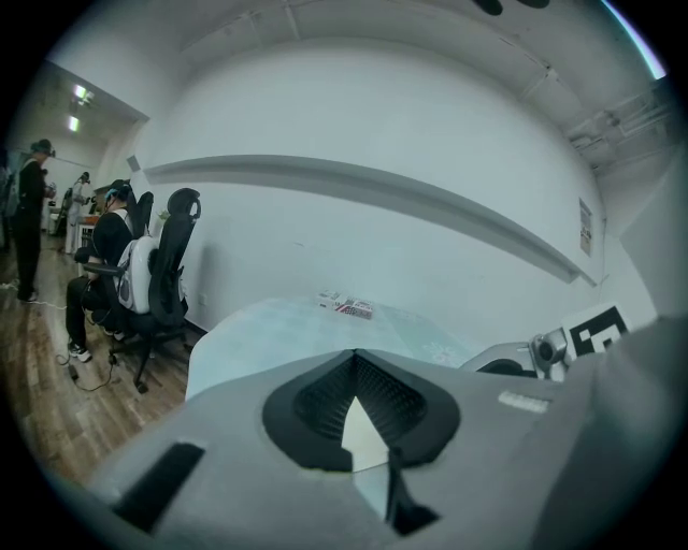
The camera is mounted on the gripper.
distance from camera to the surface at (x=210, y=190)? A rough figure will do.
1000 mm
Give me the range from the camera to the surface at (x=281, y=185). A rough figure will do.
962 mm
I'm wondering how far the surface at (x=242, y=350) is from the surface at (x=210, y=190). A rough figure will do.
1414 mm
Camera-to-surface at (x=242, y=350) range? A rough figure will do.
284 mm
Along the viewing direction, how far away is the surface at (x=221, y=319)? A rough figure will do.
1092 mm
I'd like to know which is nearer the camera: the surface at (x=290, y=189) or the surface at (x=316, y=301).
the surface at (x=316, y=301)
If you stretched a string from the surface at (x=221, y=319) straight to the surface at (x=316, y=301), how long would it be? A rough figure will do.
982 mm
